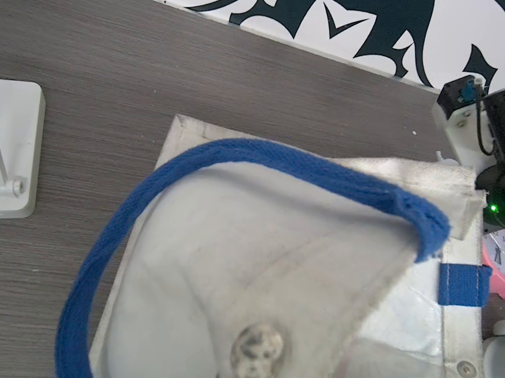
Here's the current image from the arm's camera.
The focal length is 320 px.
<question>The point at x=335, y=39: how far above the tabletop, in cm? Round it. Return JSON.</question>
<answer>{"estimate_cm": 2}</answer>
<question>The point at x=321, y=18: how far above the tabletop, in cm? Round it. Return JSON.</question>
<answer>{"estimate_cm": 4}</answer>
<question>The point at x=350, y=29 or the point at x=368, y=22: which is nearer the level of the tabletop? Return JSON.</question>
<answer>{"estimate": "point at x=350, y=29"}</answer>
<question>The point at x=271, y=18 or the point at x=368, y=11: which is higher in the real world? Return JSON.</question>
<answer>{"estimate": "point at x=368, y=11"}</answer>
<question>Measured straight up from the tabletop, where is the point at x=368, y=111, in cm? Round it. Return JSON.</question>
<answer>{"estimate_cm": 0}</answer>
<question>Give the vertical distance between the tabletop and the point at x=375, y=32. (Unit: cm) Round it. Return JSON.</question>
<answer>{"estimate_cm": 5}</answer>
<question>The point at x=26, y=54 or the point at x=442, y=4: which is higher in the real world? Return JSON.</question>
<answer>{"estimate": "point at x=442, y=4"}</answer>
